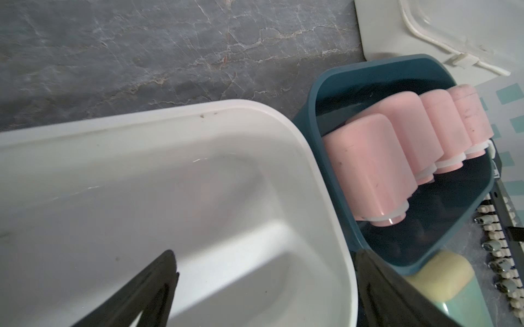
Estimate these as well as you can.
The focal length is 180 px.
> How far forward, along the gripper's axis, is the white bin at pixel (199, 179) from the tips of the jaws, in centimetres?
7.0
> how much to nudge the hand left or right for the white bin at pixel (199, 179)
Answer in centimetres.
left: 5.6
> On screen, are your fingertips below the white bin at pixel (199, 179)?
yes
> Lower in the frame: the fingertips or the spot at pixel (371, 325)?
the spot at pixel (371, 325)
